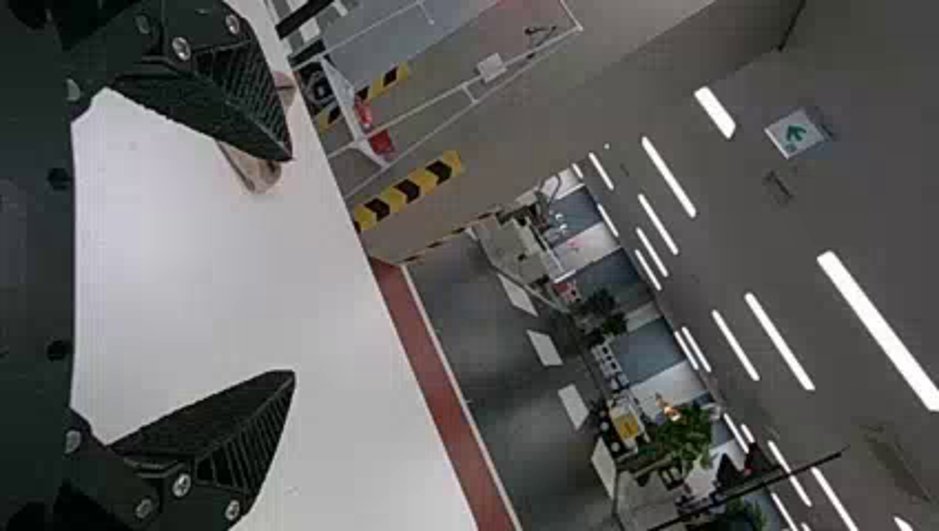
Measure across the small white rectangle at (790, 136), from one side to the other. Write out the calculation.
Actual size ≈ 22.7 cm
Opposite edges: (777, 143), (814, 124)
Apparent size = √((814 − 777)² + (143 − 124)²) = 42 px
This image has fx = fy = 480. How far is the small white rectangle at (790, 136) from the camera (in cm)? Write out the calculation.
Depth = focal length × actual size ÷ apparent size = 480 × 22.7 ÷ 42 = 259.4 cm
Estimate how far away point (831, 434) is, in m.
5.663
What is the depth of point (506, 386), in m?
4.386
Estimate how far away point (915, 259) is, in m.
2.671
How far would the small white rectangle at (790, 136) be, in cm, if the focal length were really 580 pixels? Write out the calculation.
Depth = focal length × actual size ÷ apparent size = 580 × 22.7 ÷ 42 = 313.5 cm
